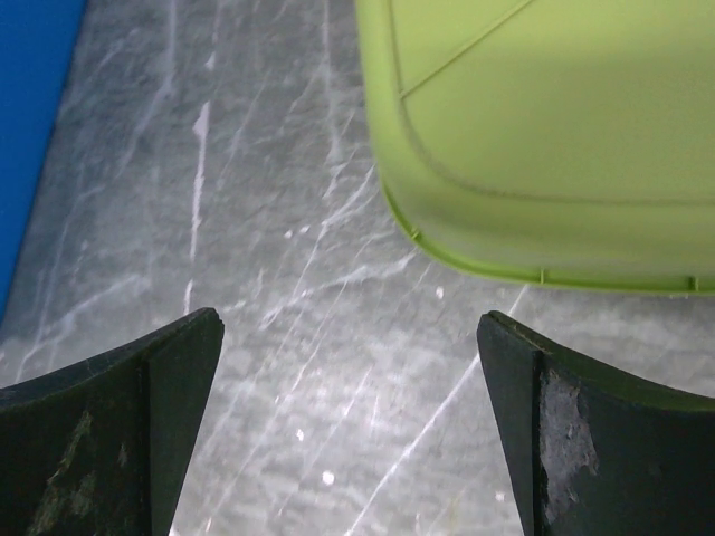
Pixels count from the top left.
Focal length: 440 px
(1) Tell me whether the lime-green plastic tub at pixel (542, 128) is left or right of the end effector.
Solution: right
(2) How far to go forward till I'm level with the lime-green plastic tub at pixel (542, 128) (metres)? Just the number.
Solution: 0.031
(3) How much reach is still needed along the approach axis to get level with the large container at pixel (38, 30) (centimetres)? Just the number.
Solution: 20.4
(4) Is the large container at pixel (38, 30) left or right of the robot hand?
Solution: left
